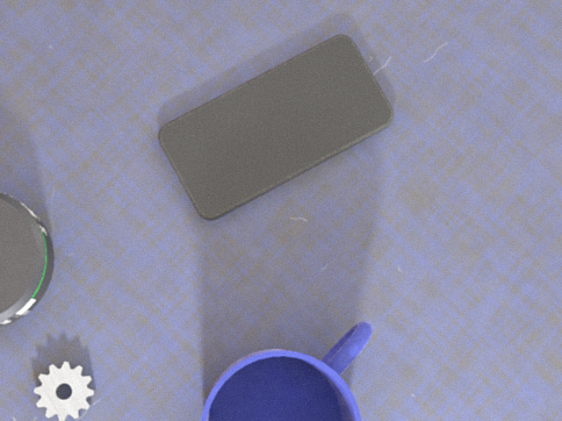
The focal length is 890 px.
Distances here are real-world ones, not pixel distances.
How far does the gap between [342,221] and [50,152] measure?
0.195 m

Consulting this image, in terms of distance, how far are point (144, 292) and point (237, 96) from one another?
141mm

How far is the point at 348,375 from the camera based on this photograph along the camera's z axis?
569mm

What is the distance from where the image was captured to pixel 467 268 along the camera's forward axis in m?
0.583

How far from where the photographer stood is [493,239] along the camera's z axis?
1.926 feet

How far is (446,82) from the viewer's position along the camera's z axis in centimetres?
60.1

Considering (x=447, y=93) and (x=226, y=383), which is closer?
(x=226, y=383)

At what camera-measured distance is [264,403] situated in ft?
1.838

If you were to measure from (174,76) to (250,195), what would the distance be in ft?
0.313

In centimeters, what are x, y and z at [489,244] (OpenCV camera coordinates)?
(13.7, 2.2, 58.6)

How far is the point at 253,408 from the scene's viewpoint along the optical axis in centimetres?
55.9

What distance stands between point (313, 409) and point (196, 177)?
6.48 inches

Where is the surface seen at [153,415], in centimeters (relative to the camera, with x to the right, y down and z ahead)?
(-8.0, 12.8, 55.9)

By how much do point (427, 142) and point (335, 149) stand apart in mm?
64

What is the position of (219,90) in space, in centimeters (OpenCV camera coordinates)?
(-4.1, -7.9, 59.1)

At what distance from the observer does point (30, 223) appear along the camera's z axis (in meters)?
0.538

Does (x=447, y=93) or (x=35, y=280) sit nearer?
(x=35, y=280)

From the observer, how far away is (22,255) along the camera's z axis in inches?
21.03

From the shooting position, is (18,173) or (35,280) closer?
(35,280)

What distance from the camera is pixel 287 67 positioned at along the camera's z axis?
1.927ft

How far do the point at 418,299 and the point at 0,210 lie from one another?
0.267m
